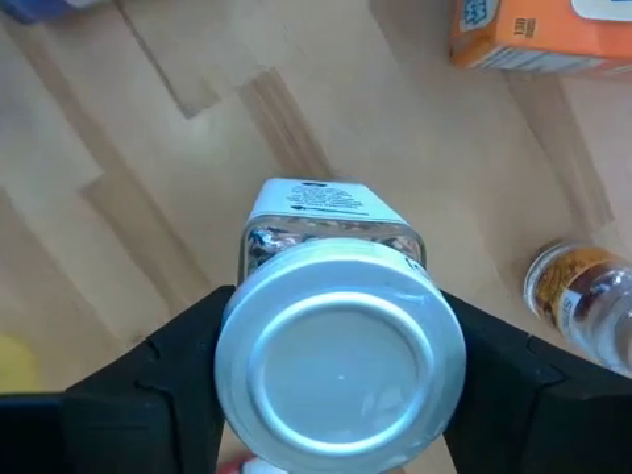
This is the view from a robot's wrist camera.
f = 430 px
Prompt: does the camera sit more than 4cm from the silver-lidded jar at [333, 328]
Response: yes

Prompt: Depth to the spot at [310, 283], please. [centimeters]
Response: approx. 7.5cm

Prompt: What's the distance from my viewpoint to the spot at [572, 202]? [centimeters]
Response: approx. 19.6cm

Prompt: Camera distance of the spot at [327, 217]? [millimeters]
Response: approx. 103mm

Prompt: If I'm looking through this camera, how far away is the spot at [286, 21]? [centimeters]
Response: approx. 17.0cm

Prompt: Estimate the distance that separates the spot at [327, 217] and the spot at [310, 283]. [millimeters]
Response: approx. 31mm

